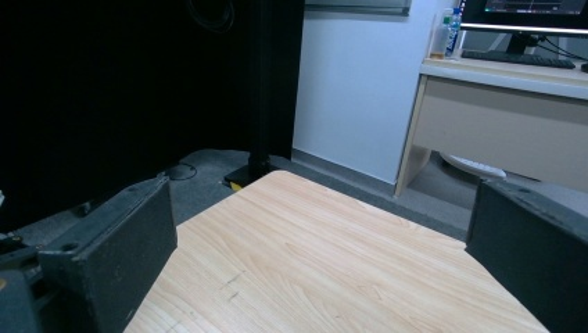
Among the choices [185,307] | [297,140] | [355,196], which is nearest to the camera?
[185,307]

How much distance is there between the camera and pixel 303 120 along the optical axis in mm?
1906

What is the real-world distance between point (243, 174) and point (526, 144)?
4.546 feet

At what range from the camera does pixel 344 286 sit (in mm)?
396

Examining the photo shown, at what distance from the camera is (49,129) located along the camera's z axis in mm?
1111

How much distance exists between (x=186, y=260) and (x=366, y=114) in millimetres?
1377

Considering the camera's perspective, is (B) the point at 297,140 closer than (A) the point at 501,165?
No

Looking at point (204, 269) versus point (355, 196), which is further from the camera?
point (355, 196)

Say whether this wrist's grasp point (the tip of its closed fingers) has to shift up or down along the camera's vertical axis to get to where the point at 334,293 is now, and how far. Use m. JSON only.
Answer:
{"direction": "down", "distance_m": 0.155}

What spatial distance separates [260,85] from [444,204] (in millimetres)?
1167

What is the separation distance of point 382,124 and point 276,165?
710mm

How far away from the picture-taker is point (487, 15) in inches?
55.02

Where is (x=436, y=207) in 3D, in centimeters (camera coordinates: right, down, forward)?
(76.7, 21.5, 159.9)

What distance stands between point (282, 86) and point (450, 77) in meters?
0.763

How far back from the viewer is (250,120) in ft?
5.311

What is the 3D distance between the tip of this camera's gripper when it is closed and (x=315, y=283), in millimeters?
323

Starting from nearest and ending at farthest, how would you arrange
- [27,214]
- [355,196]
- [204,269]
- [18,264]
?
[18,264] < [204,269] < [27,214] < [355,196]

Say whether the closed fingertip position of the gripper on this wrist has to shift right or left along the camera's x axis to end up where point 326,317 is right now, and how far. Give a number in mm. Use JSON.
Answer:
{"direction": "right", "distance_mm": 32}

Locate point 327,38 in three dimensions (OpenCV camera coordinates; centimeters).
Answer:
(18.8, -68.2, 158.7)

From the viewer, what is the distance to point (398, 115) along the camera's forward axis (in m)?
1.512

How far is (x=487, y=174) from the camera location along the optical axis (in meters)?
1.773

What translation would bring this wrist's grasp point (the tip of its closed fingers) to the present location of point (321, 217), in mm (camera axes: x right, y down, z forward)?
(41, 79, 413)

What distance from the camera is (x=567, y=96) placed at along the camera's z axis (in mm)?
1081

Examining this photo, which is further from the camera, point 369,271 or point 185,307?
point 369,271

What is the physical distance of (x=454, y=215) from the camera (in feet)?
5.048

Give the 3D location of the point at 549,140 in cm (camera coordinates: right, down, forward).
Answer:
(102.2, -10.4, 118.4)

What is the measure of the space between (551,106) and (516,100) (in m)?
0.112
